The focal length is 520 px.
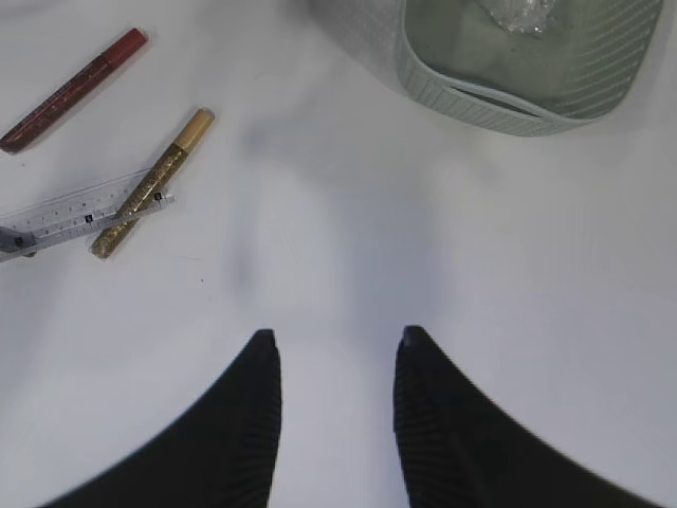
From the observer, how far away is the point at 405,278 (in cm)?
39.0

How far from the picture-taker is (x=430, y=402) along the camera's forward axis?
0.088 meters

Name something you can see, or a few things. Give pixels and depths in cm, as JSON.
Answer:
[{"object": "red pen", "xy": [75, 91], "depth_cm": 38.2}, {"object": "gold pen", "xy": [153, 180], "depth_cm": 37.7}, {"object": "basket", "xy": [507, 100], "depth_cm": 30.9}]

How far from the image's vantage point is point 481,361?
38.8cm

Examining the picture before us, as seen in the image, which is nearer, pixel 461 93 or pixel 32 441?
pixel 461 93

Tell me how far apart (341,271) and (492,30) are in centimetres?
22.1

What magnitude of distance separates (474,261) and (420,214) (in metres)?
0.054

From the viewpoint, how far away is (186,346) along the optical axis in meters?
0.380

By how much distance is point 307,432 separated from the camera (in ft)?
1.245

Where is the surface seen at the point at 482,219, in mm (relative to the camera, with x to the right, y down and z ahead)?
(108, -11, 397)

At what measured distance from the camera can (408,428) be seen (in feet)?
0.343

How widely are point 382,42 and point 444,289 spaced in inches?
7.71

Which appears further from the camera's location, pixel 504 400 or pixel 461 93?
pixel 504 400

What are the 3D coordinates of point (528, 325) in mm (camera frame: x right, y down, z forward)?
(141, 68, 392)

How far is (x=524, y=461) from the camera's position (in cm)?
6.9

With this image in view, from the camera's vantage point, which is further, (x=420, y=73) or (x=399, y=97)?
(x=399, y=97)

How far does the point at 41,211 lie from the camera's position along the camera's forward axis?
0.381 metres

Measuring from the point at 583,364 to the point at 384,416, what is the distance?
15.4 cm
